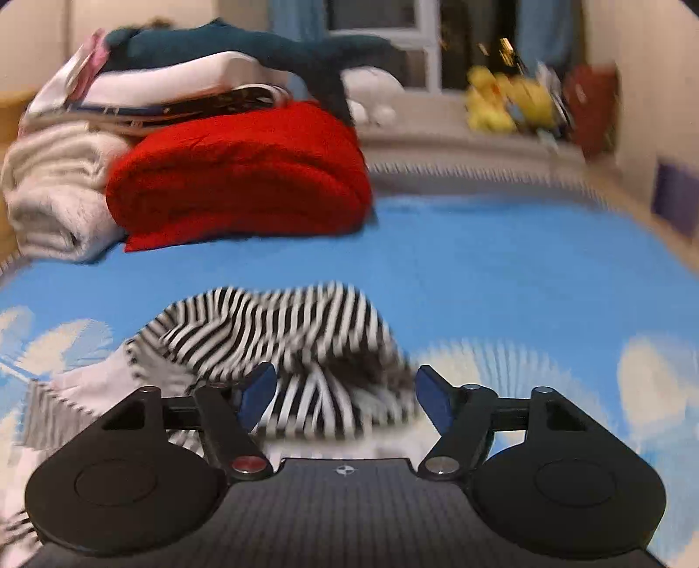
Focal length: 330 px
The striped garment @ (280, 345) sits 31.9 centimeters from the camera.
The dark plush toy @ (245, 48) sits 58.9 centimeters from the camera.
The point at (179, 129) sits 56.6 centimeters from the camera.
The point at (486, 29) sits 129.3 centimeters from the camera.
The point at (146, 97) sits 56.2 centimeters from the camera.
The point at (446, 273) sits 51.2 centimeters from the camera.
